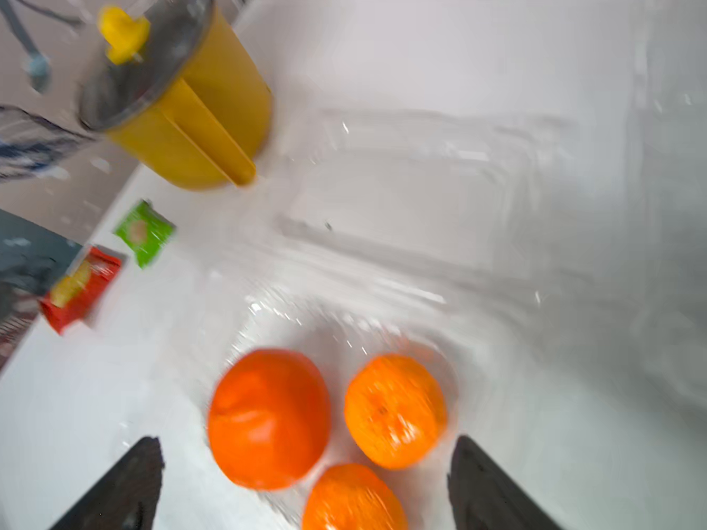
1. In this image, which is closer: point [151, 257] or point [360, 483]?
Point [360, 483]
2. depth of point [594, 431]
211 millimeters
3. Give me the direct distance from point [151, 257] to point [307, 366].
254 millimeters
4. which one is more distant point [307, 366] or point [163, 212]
Point [163, 212]
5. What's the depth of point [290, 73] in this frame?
407 millimeters
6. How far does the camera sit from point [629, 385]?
214 millimeters
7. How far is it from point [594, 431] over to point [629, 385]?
29 millimeters
